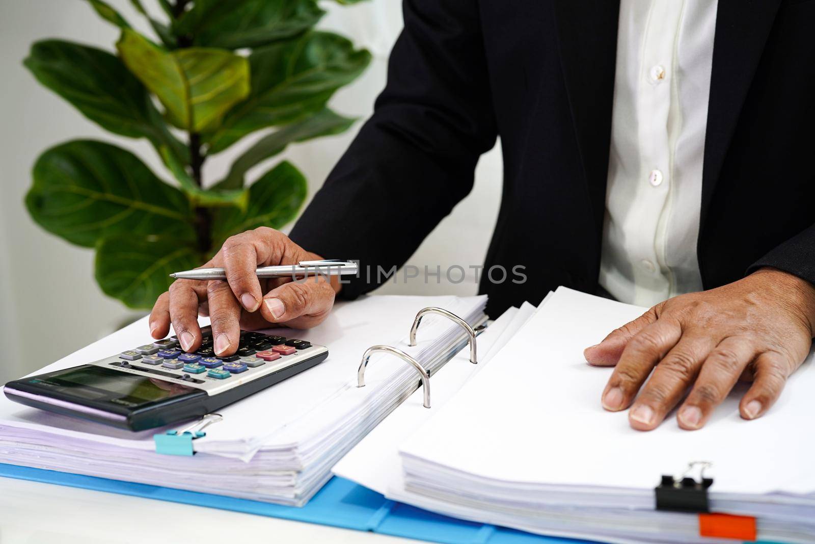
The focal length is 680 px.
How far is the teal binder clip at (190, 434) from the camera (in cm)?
47.6
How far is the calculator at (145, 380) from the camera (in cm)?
54.3
